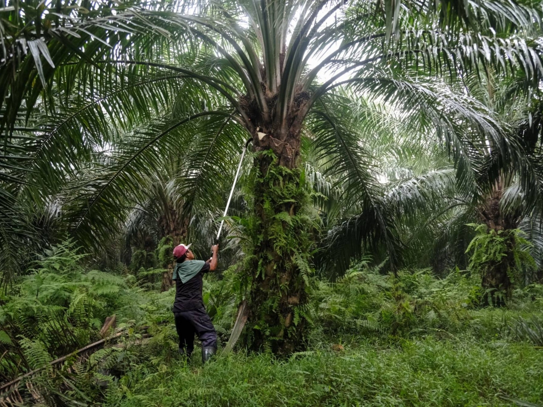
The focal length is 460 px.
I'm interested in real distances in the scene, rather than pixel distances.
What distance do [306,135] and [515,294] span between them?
7.46 m

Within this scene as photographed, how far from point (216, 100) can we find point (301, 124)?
2474 millimetres

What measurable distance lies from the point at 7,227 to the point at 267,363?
299 cm

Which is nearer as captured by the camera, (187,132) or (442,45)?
(442,45)

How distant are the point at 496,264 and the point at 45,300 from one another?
934 centimetres

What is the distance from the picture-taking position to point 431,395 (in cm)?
398

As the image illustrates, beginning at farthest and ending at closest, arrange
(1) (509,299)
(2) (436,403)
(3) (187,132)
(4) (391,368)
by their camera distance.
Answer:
1. (1) (509,299)
2. (3) (187,132)
3. (4) (391,368)
4. (2) (436,403)

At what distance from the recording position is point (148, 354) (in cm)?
570

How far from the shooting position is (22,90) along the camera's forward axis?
131 inches

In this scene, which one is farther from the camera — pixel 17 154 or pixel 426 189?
pixel 426 189

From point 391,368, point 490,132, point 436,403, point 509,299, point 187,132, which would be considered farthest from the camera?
point 509,299

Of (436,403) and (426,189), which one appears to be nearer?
(436,403)

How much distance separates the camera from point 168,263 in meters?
14.3

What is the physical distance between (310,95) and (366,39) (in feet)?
3.42

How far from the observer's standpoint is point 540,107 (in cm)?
613

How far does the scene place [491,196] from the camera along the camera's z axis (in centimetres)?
1058

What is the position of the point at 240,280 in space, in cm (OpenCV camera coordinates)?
(-40, 100, 593)

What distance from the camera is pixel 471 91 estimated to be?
9.05 metres

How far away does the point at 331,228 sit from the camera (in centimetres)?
983

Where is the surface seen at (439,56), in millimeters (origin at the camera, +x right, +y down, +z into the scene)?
(1976, -1721, 5362)

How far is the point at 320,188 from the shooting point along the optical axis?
12.0m

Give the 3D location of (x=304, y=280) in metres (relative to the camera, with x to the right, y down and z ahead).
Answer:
(0.41, 0.95, 5.68)

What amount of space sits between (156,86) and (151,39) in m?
1.34
